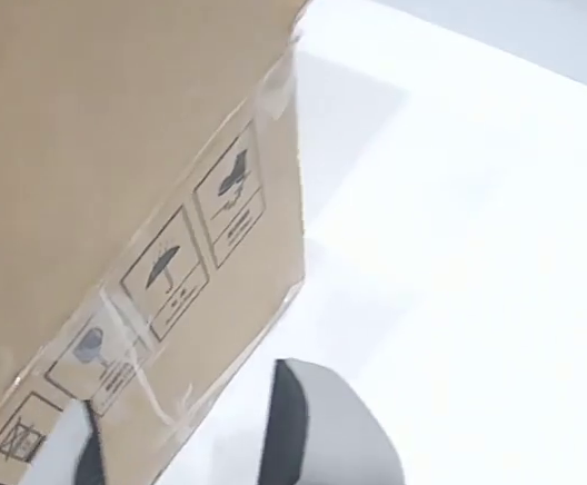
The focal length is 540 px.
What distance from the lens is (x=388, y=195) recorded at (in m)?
0.36

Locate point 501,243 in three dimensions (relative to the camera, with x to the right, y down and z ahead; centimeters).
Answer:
(11.8, 0.5, 33.3)

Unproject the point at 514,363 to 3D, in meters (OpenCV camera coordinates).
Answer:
(0.118, 0.067, 0.298)

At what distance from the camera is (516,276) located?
322 mm

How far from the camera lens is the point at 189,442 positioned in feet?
0.94

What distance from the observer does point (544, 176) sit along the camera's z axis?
35.3cm

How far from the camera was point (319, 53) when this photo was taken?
420mm

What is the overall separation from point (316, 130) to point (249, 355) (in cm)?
16.2

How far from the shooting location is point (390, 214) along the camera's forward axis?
35.0 centimetres

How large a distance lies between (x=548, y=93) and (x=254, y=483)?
300 mm

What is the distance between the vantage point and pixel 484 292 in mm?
319

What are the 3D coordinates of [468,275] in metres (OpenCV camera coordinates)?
(0.099, 0.022, 0.325)

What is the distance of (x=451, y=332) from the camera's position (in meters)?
0.31

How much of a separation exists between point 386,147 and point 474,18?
3.651ft

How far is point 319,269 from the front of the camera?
33.4 centimetres
